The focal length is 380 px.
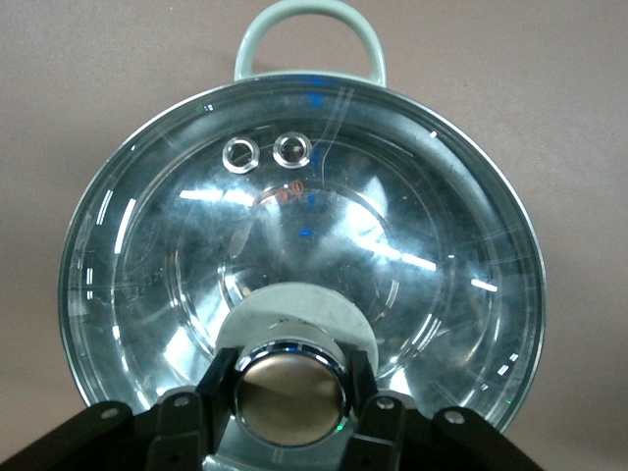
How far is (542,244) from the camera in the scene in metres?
0.310

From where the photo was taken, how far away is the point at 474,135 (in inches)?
11.52

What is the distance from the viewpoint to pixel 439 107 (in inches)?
11.34

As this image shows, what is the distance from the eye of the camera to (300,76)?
0.161 m

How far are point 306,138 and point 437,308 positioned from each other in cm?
11.0

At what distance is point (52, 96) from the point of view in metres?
0.292

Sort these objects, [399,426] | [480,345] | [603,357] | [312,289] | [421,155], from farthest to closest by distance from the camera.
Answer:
[603,357]
[480,345]
[421,155]
[312,289]
[399,426]

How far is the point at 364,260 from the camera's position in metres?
0.200

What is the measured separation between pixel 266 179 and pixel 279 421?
110 millimetres

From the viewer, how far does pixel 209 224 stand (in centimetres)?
19.6

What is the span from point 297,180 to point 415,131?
0.060 m

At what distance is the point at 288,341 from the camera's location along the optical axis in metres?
0.134

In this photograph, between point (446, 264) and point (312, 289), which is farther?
point (446, 264)

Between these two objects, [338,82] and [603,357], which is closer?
[338,82]

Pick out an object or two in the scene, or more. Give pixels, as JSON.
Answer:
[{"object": "glass lid", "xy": [295, 246]}]

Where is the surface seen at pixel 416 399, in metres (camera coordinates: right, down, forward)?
(0.053, 0.086, 0.203)

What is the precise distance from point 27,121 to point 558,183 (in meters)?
0.422

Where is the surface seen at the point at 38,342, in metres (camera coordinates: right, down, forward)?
(-0.248, 0.092, 0.336)
